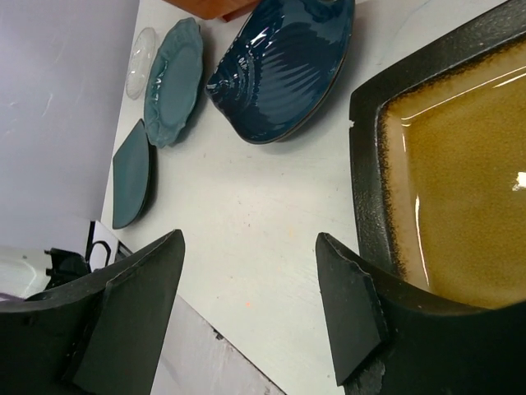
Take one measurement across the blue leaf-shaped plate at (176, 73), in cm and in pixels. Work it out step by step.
True size: about 20.2 cm
Opposite edges: (159, 147), (187, 19)
Apparent size = sqrt((187 - 159)^2 + (147 - 19)^2) = 131 px
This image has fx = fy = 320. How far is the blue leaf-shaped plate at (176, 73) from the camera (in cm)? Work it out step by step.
Depth = focal length * true size / apparent size = 320 * 20.2 / 131 = 49.3 cm
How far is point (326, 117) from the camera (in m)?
0.29
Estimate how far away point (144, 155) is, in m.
0.58
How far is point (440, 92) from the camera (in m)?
0.21
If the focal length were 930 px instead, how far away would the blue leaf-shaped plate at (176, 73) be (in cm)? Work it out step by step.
Depth = focal length * true size / apparent size = 930 * 20.2 / 131 = 143.4 cm
